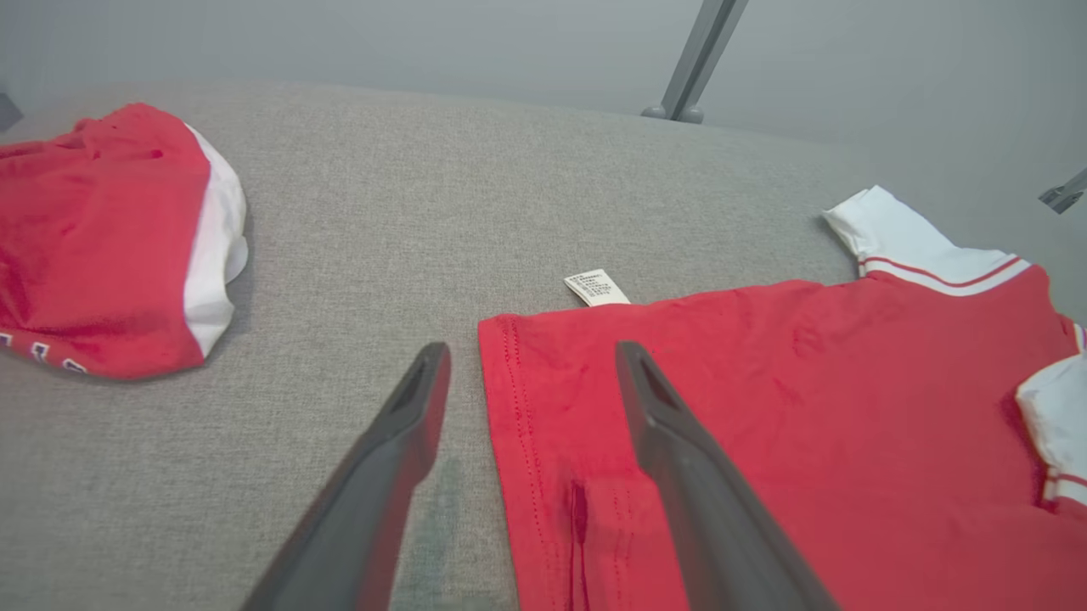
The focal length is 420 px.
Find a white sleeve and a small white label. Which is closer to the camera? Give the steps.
White sleeve: pixel (900, 247), depth ~ 29.4 cm
Small white label: pixel (594, 287), depth ~ 22.3 cm
Depths: 22.3 < 29.4
Closer: small white label
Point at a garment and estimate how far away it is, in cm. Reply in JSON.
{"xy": [122, 200], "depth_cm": 17.2}
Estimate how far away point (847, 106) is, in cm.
67.2
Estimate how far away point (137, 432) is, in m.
0.154
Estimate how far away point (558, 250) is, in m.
0.239
